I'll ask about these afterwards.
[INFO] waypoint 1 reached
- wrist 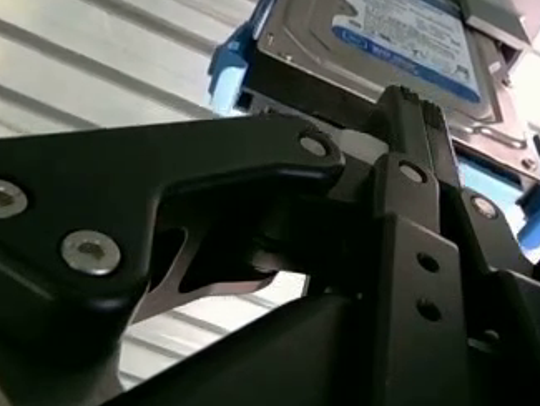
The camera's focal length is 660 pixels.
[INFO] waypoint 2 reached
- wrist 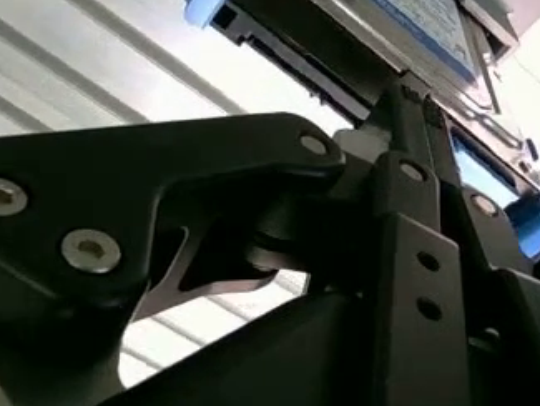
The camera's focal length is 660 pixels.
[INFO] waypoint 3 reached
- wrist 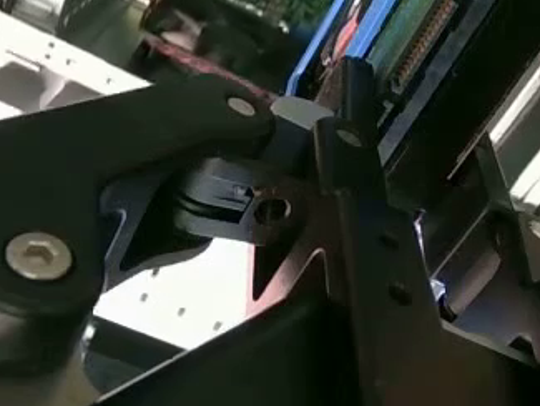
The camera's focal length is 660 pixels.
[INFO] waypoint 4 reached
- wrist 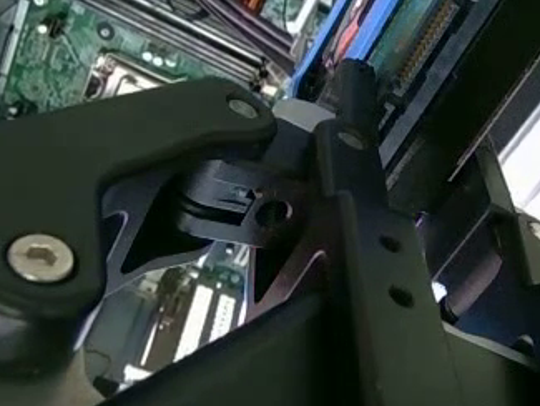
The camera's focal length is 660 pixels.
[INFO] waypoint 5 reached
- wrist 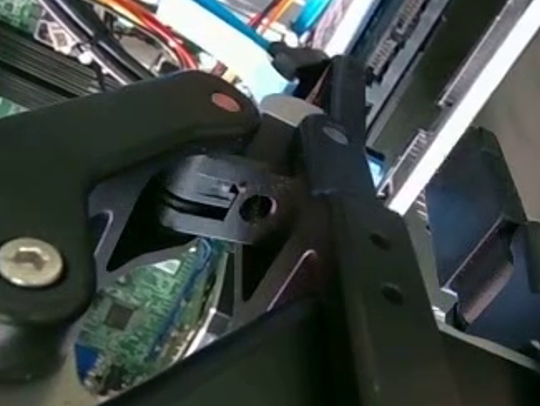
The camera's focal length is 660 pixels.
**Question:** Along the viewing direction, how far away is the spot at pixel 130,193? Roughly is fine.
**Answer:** 0.10 m.

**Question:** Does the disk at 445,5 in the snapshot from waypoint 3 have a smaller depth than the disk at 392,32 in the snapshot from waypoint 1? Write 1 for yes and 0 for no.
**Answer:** 1

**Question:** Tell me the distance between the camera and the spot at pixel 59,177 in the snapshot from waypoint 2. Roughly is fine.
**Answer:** 0.09 m.

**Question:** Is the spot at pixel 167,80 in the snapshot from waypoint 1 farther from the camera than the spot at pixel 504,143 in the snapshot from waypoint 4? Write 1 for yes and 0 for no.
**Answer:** 1

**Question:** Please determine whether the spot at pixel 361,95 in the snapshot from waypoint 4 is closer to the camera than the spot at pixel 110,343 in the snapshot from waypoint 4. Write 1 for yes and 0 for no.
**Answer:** 1

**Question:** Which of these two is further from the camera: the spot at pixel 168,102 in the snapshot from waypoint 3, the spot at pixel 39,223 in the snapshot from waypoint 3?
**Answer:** The spot at pixel 168,102 in the snapshot from waypoint 3.

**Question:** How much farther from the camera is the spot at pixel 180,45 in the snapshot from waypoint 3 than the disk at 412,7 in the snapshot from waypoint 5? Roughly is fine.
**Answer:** 0.20 m.

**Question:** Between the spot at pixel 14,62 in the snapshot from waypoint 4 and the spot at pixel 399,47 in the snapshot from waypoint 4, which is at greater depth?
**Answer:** The spot at pixel 14,62 in the snapshot from waypoint 4.

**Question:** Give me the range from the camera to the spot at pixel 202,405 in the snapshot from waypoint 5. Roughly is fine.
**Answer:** 0.07 m.

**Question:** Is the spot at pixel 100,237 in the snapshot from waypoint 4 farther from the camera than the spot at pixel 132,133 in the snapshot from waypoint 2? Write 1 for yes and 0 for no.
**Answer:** 0

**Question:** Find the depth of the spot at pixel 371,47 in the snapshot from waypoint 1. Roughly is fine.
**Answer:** 0.22 m.

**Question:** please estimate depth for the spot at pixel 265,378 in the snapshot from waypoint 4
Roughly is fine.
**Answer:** 0.07 m.

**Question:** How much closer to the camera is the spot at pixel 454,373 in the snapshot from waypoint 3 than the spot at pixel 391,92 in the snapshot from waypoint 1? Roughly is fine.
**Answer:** 0.08 m.

